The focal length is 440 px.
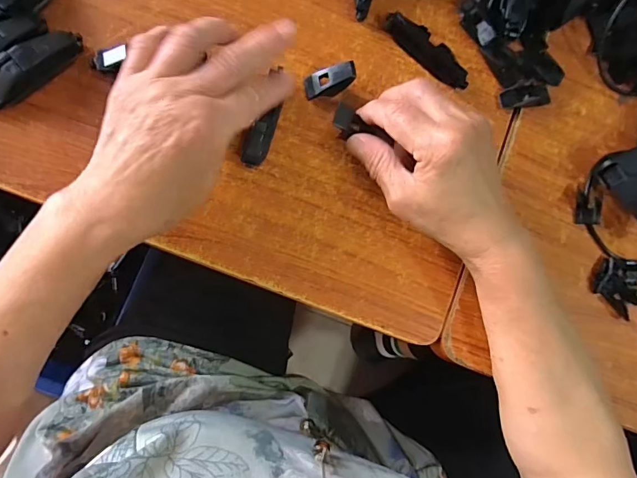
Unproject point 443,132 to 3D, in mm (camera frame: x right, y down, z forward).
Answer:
(77, -66, 278)

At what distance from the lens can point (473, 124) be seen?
0.945 feet

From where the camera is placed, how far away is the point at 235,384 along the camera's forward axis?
0.387 metres

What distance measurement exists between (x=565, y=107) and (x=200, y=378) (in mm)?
389

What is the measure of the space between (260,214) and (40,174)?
16.0 centimetres

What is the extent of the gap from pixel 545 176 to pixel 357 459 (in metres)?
0.273

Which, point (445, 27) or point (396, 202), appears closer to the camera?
point (396, 202)

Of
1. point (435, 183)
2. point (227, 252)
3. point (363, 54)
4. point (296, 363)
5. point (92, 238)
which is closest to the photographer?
point (92, 238)

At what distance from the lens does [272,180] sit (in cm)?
34.0

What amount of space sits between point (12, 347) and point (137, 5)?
0.263 m

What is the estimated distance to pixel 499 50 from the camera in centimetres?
37.3

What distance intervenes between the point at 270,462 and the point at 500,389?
0.183 meters

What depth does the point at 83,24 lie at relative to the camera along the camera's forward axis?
1.085 feet

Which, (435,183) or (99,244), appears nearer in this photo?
(99,244)

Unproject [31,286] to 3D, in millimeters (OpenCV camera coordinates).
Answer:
(-168, 28, 251)

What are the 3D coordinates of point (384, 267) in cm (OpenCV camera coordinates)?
(5.1, 2.2, 34.5)

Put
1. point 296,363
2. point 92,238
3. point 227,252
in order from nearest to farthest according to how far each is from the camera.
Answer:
point 92,238, point 227,252, point 296,363

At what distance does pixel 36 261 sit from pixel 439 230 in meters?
0.254

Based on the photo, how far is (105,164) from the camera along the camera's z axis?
0.266 meters

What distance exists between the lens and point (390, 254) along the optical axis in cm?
34.6

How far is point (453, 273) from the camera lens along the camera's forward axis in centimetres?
35.4

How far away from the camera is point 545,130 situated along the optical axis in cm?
38.2

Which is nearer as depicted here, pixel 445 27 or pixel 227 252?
pixel 227 252
